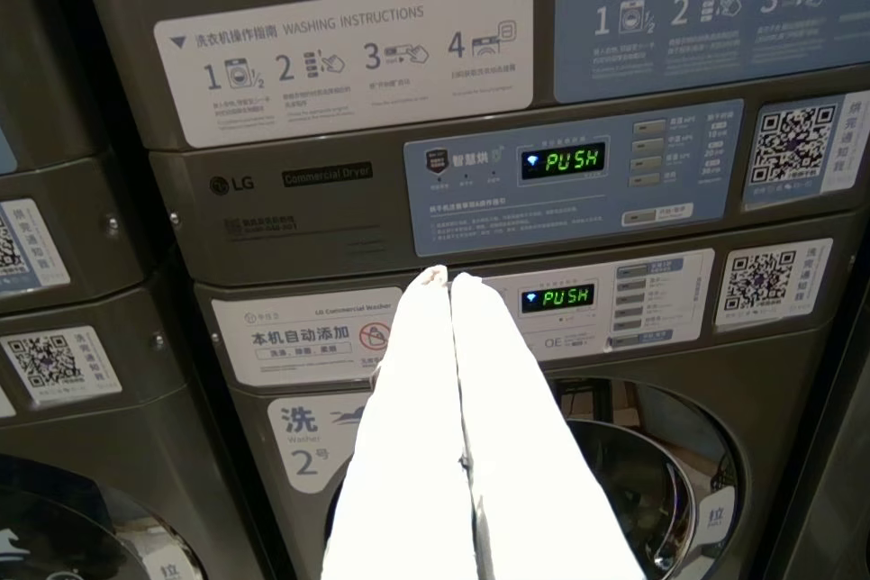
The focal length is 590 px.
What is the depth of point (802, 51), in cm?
45.8
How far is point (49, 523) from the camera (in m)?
0.76
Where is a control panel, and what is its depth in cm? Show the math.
Position in the image: (575, 171)
Opposite edges: (410, 201), (732, 159)
Size in the image = √((732 − 410)² + (201 − 159)²) = 325 px
Real size ≈ 27.7 cm
Distance from the camera = focal length × real size ÷ size in the image = 590 × 27.7 ÷ 325 = 50.3 cm
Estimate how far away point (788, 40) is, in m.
0.45
